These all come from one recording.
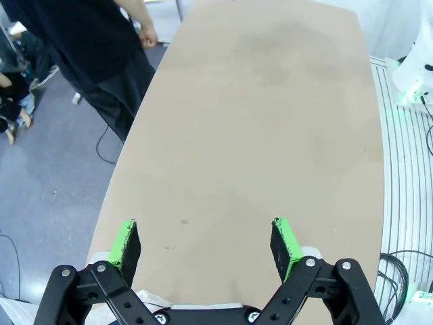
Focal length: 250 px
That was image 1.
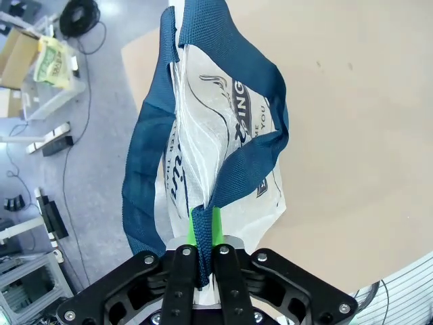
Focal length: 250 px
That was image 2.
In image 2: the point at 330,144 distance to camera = 0.366 m
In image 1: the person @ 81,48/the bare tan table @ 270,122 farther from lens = the person
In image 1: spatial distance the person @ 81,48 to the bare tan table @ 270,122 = 0.634 m
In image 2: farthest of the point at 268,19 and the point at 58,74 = the point at 58,74
